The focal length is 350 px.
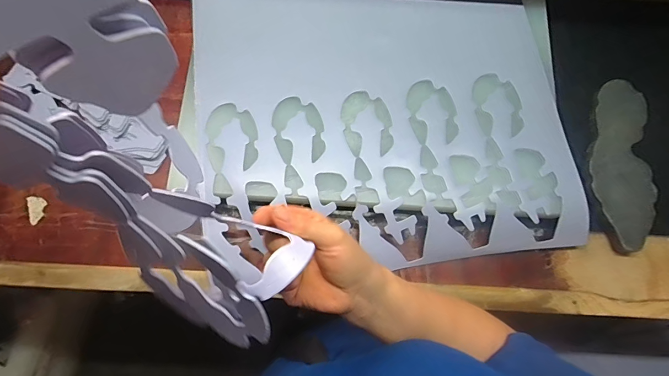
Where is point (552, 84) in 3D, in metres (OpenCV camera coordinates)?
(0.355, -0.169, 0.577)

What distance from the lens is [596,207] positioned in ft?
1.777

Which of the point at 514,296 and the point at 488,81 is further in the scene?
the point at 488,81

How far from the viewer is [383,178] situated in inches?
20.94

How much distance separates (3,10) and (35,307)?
4.373ft

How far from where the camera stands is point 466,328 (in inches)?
13.81

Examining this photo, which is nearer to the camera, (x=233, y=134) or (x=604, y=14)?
(x=233, y=134)

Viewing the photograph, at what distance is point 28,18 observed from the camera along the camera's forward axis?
0.380 feet

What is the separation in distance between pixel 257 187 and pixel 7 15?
1.365 ft

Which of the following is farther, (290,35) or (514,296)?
(290,35)

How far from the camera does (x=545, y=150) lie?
545mm

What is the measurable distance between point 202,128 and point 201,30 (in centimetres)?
17.2

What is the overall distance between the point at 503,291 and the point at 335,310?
0.330 metres

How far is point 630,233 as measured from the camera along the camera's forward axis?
53.3cm

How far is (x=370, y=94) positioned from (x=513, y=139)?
233 mm

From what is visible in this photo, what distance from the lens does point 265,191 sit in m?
0.523

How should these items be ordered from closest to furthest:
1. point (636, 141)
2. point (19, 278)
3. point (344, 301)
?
1. point (344, 301)
2. point (19, 278)
3. point (636, 141)

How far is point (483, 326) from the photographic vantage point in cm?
36.5

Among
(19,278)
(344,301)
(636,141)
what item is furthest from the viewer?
(636,141)

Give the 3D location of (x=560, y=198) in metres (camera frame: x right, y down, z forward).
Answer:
(0.337, 0.016, 0.529)

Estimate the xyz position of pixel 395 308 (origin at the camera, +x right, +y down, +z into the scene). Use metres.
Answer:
(0.055, 0.109, 0.320)

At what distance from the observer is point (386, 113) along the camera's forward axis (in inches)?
21.93

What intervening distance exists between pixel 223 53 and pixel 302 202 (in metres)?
0.279
